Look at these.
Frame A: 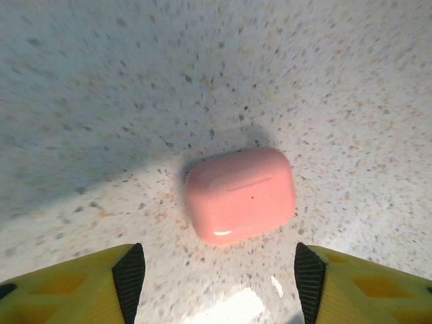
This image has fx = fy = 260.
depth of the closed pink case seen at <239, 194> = 12.9 cm.
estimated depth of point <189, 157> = 14.2 cm.
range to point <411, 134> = 20.2 cm.
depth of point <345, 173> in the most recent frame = 17.9 cm.
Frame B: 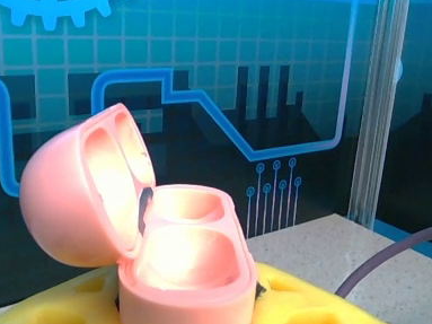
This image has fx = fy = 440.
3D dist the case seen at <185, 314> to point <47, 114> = 50.8 cm.
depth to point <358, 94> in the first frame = 18.2 cm.
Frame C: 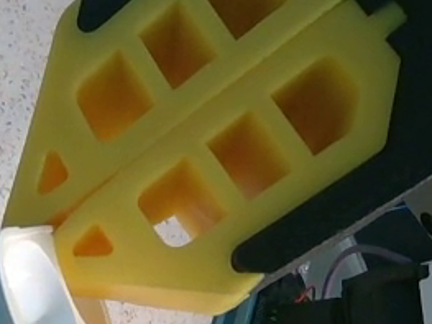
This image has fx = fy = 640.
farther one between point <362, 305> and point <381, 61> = Point <362, 305>.
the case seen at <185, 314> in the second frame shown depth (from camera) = 6.0 cm.
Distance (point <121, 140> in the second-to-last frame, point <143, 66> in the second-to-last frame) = 50.6 cm.
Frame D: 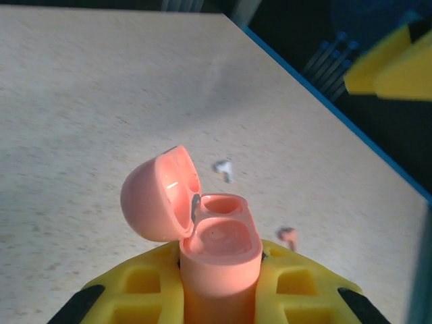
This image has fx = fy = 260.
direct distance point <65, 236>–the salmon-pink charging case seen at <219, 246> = 22.2 cm.
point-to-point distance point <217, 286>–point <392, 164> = 72.3 cm.
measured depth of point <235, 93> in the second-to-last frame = 9.1 cm.
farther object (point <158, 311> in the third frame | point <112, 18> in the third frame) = Point <158, 311> in the third frame.
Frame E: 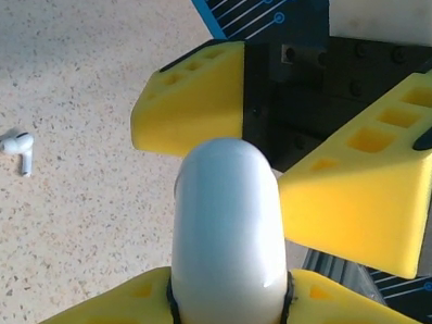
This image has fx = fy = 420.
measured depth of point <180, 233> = 7.4 cm.
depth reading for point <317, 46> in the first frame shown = 17.0 cm.
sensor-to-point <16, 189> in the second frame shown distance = 52.1 cm.
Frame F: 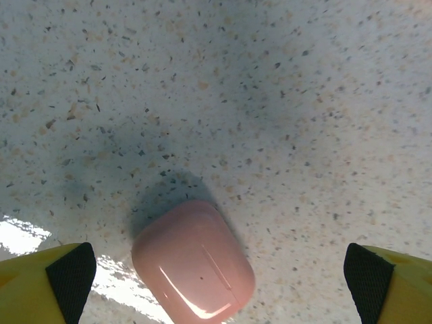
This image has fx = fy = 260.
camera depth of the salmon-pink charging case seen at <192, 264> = 11.5 cm.
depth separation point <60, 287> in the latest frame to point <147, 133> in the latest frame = 4.8 cm.
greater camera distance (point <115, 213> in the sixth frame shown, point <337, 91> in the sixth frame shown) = Point <337, 91> in the sixth frame shown.
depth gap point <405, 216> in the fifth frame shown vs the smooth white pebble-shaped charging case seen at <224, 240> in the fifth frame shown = 3.0 cm.
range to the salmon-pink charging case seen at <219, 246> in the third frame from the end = 7.3 cm.
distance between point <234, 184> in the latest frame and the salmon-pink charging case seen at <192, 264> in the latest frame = 4.5 cm.
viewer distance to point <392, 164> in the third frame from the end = 64.0 cm.
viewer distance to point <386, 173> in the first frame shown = 19.3 cm.
